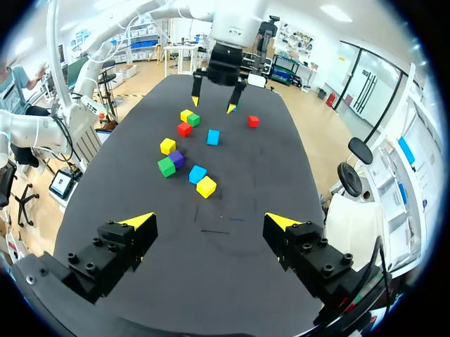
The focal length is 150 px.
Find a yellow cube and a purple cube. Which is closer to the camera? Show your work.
Yellow cube: at (207, 185), depth: about 30.8 cm
Purple cube: at (177, 158), depth: about 34.1 cm
Compare the depths: 30.8 < 34.1
Closer: yellow cube
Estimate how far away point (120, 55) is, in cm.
299.5
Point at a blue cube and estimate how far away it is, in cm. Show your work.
Pixel: (197, 173)
Edges: (192, 182), (201, 167)
Span in the image = sqrt((201 - 192)^2 + (182 - 167)^2) = 17 px
Physical span: about 4.0 cm
Distance from the camera = focal length * physical span / span in the image = 150 * 4.0 / 17 = 35.3 cm
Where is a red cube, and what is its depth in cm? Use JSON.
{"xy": [185, 129], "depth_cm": 41.0}
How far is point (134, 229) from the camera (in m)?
0.07
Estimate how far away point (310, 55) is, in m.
2.85
